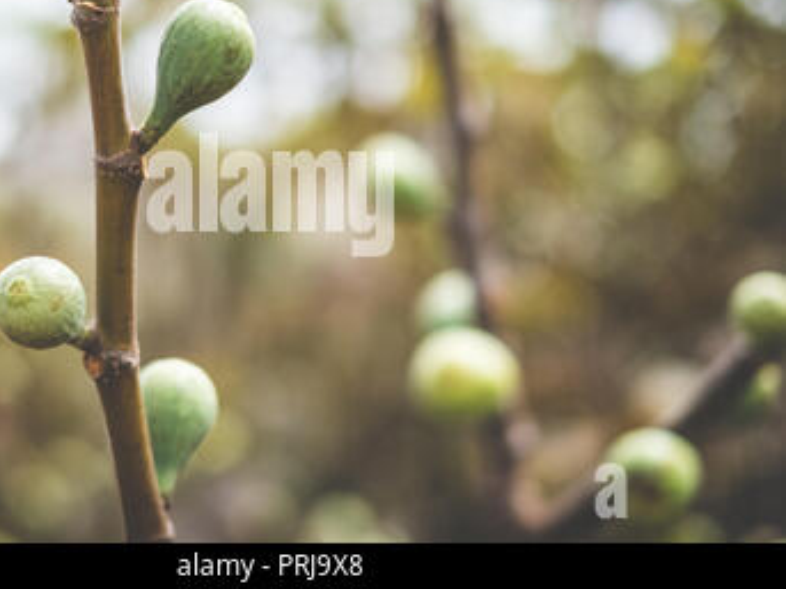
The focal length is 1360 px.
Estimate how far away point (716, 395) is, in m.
0.44
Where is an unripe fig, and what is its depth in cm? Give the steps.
Pixel: (198, 60)
Edges: (143, 147), (232, 3)
Size in the image = sqrt((232 - 143)**2 + (147 - 3)**2) = 169 px
Real size ~ 4.0 cm
Depth = focal length * real size / size in the image = 1360 * 4.0 / 169 = 32.2 cm
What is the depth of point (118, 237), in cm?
31.9
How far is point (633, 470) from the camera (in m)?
0.43
